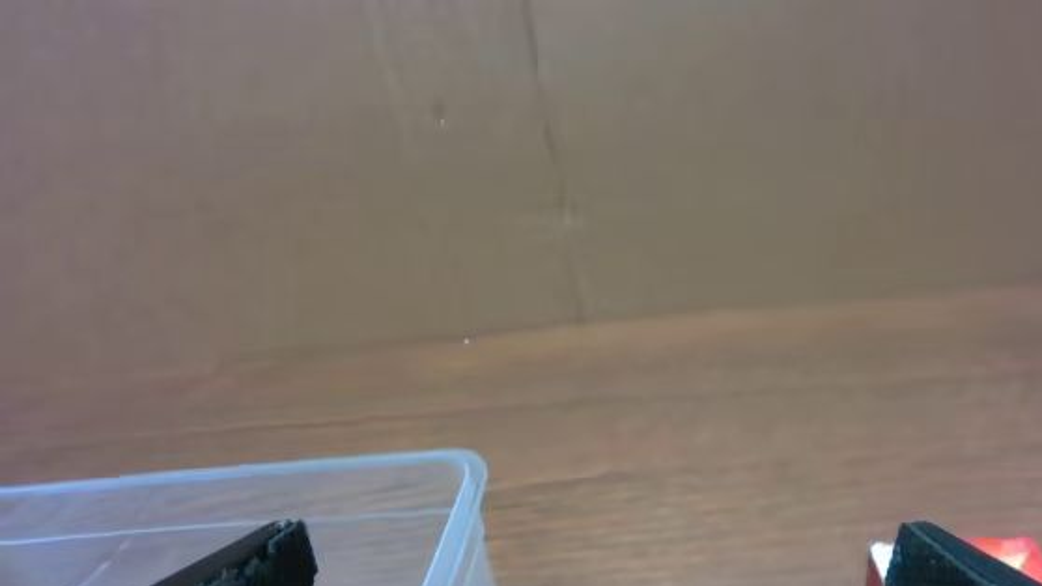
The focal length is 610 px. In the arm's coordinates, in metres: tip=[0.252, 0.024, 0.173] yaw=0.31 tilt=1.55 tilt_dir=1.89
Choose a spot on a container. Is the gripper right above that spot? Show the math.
Container: pixel (101, 534)
Where the gripper would land: below the image
Gap right in the image ≈ -0.293 m
Gap up in the image ≈ 0.173 m
Image right, in the arm's axes = (cos(yaw), sin(yaw)) = (cos(0.31), sin(0.31)) = (0.952, 0.305)
Image up, in the arm's axes = (-sin(yaw), cos(yaw)) = (-0.305, 0.952)
Move = gap right × image right + gap up × image up = -0.293 × (0.952, 0.305) + 0.173 × (-0.305, 0.952) = (-0.332, 0.075) m
New position = tip + move = (0.252, 0.024) + (-0.332, 0.075) = (-0.080, 0.099) m
Length of the move = √((-0.332)² + 0.075²) = 0.340 m
Lined up (within 0.02 m)? 0.340 ≥ 0.02, so no
